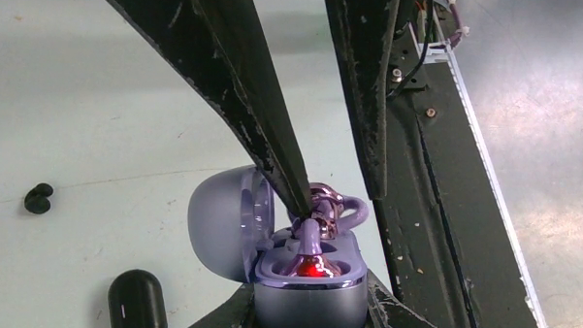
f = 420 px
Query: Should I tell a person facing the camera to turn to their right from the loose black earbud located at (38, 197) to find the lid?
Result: no
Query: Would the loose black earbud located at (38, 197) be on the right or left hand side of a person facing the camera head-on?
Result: right
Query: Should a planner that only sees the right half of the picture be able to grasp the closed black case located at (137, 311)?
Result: no
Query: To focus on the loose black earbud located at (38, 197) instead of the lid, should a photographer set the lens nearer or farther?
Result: farther
